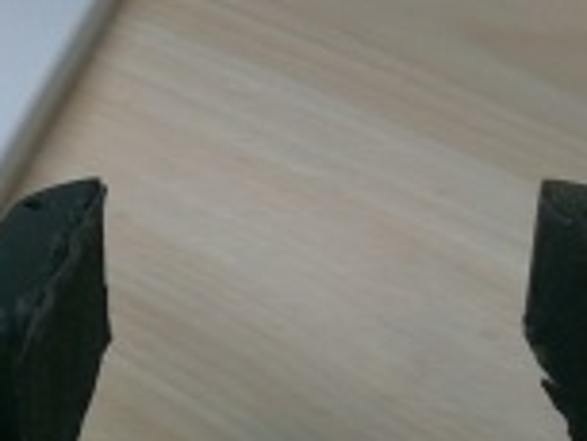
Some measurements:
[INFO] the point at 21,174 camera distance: 0.166 m
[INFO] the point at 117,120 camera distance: 0.174 m
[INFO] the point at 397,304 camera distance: 0.149 m
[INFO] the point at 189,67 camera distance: 0.182 m
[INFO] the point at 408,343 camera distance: 0.145 m
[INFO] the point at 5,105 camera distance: 0.164 m
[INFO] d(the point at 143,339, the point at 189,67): 0.066 m
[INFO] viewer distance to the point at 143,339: 0.146 m
